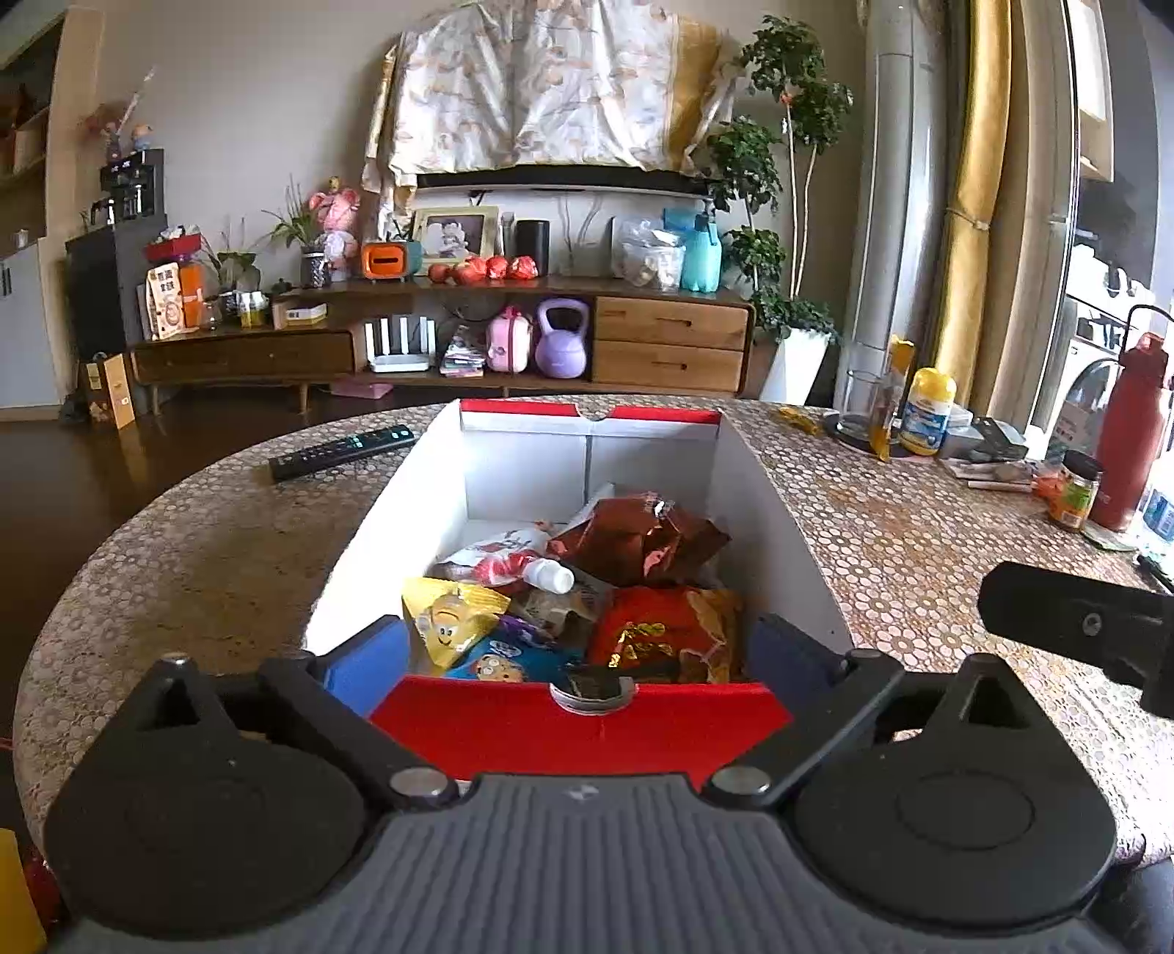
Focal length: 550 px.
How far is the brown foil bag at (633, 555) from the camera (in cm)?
33.1
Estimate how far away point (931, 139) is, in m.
1.224
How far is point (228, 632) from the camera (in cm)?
31.4
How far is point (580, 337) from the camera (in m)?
1.760
